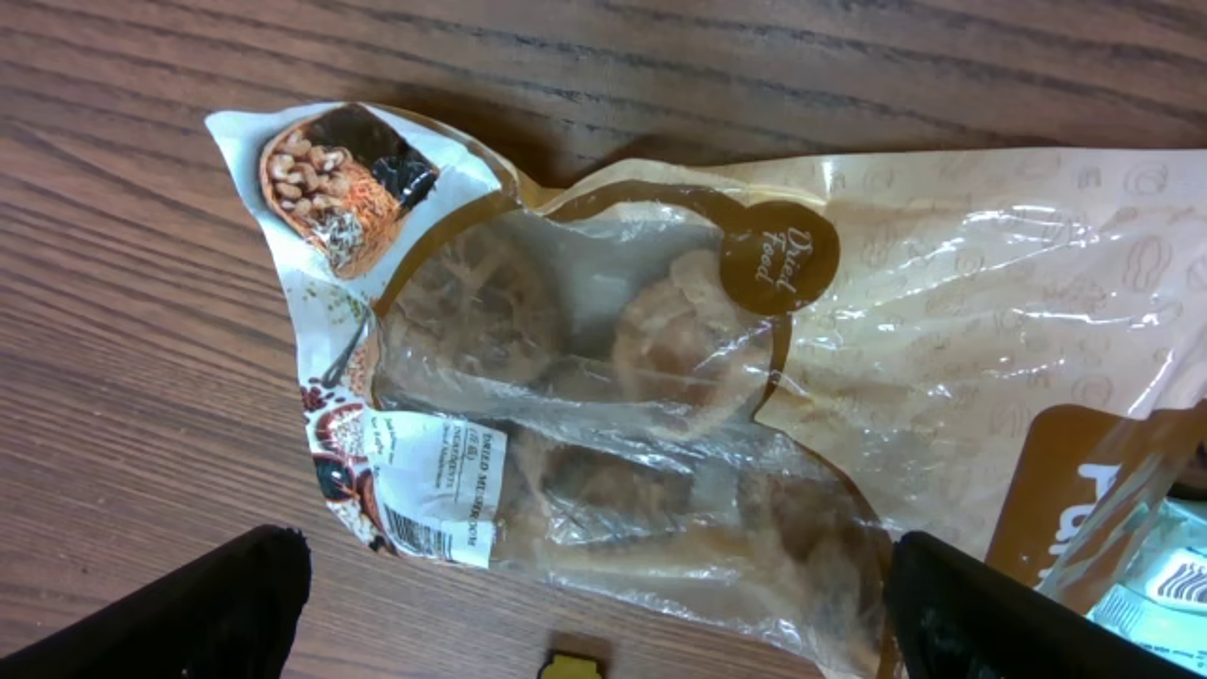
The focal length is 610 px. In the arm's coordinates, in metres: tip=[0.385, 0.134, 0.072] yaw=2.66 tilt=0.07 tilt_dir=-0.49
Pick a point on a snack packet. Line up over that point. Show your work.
Snack packet: pixel (672, 376)
Where the gripper would land: (614, 402)
Gap right in the image ≈ 0.013 m
Gap up in the image ≈ 0.008 m
Image right, in the arm's axes = (cos(yaw), sin(yaw)) = (cos(2.66), sin(2.66)) = (-0.886, 0.463)
Image up, in the arm's axes = (-sin(yaw), cos(yaw)) = (-0.463, -0.886)
Move = gap right * image right + gap up * image up = 0.013 * (-0.886, 0.463) + 0.008 * (-0.463, -0.886) = (-0.015, -0.001) m
Goal = tip + move = (0.385, 0.134) + (-0.015, -0.001) = (0.370, 0.133) m
Length of the move = sqrt((-0.015)^2 + (-0.001)^2) = 0.015 m
Already lined up (within 0.02 m)? 0.015 < 0.02, so yes
